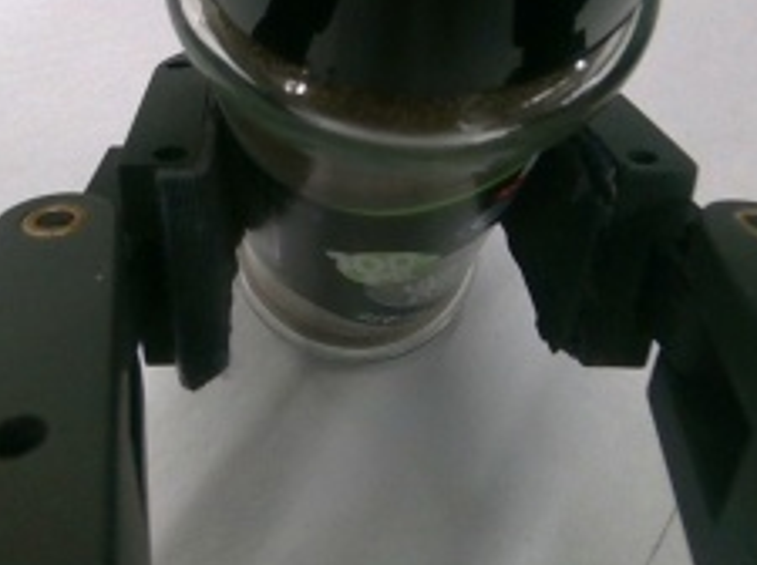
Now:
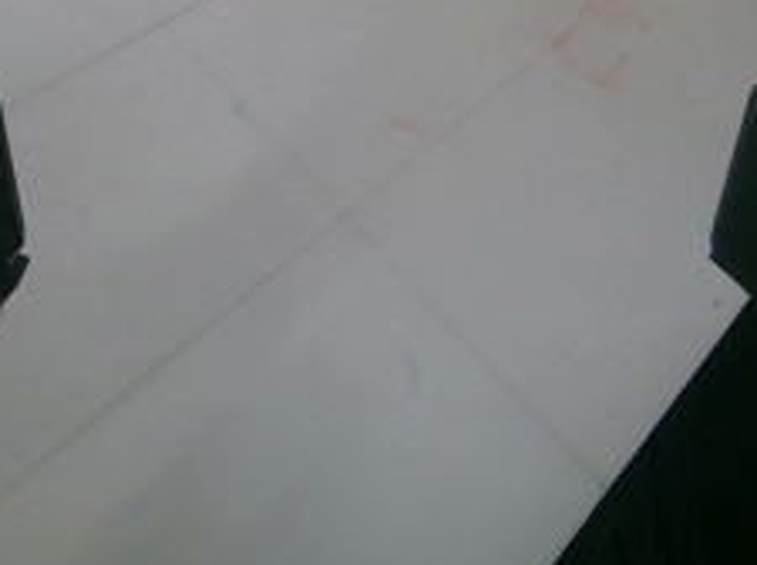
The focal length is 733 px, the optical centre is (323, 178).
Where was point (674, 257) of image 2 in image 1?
out of view
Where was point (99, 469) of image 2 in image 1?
out of view
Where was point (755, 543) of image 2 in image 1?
out of view
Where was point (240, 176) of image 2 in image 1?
out of view
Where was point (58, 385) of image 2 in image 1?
out of view
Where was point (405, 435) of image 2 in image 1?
out of view
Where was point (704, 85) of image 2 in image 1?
out of view
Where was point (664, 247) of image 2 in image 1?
out of view
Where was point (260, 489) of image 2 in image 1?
out of view
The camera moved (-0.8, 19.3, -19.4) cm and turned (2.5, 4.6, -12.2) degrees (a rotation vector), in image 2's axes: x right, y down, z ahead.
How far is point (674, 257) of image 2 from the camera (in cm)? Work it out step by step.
Match in image 1: out of view, so can't triangulate
Depth by eye ≈ 24.4 cm
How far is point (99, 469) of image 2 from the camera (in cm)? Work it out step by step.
Match in image 1: out of view, so can't triangulate
Depth by eye ≈ 18.0 cm
